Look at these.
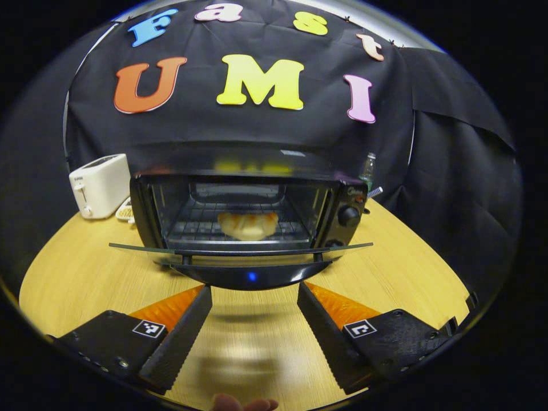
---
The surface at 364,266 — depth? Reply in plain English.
The depth at the surface at 364,266 is 32.0 cm.
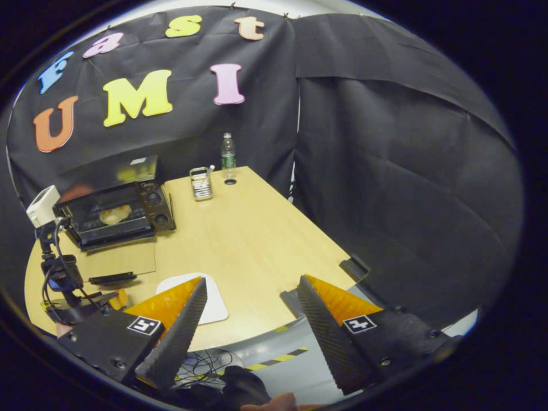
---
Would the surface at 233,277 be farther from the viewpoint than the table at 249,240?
Nope
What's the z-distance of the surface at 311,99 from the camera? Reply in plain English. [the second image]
The distance between the lens and the surface at 311,99 is 88.2 cm.
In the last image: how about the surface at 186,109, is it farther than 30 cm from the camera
Yep
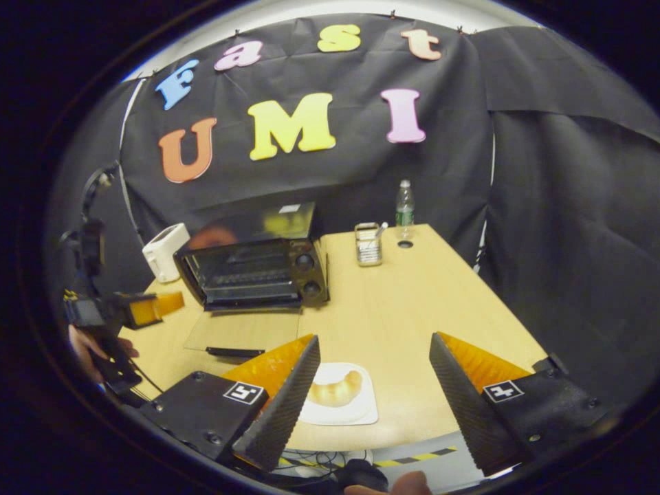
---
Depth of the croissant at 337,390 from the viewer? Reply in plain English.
The croissant at 337,390 has a depth from the camera of 28.3 cm.
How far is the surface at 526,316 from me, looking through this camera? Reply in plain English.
In camera coordinates, the surface at 526,316 has a depth of 63.3 cm.
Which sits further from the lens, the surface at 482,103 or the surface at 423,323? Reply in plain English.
Of the two, the surface at 423,323 and the surface at 482,103, the farther is the surface at 482,103.
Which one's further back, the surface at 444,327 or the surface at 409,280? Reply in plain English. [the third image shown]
Given the surface at 444,327 and the surface at 409,280, the farther one from the lens is the surface at 409,280.
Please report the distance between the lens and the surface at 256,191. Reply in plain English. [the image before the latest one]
The estimated depth of the surface at 256,191 from the camera is 70.0 cm.
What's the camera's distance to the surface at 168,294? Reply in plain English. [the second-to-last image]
From the lens, the surface at 168,294 is about 9.4 cm away.
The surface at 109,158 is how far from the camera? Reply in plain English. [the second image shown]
The surface at 109,158 has a depth from the camera of 58.7 cm.
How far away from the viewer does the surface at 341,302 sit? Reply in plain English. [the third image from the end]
The picture puts the surface at 341,302 at a depth of 10.6 cm.
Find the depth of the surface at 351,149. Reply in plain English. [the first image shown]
From where the picture was taken, the surface at 351,149 is about 71.3 cm away.
